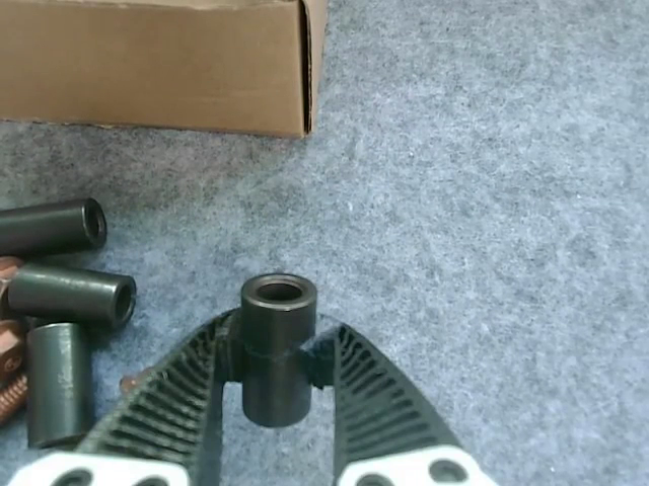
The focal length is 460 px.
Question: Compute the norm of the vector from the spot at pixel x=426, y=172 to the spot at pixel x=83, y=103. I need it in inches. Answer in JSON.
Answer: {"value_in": 5.1}

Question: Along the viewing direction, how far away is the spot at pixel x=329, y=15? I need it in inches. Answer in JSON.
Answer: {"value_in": 8.2}

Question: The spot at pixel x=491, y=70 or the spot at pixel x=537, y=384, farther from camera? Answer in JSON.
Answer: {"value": "spot at pixel x=491, y=70"}

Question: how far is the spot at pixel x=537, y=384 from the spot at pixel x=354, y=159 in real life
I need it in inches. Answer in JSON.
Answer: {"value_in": 4.0}

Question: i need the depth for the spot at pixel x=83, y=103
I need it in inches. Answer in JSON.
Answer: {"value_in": 6.7}

